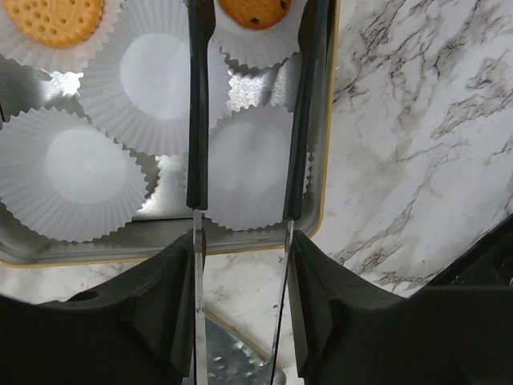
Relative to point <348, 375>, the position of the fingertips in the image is higher.
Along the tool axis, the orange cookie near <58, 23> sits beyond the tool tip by 8.9 cm.
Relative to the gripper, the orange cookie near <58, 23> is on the left.
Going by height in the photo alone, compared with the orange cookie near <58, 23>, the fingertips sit lower.
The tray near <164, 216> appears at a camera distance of 22.3 cm.
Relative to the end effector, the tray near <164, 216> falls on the left.
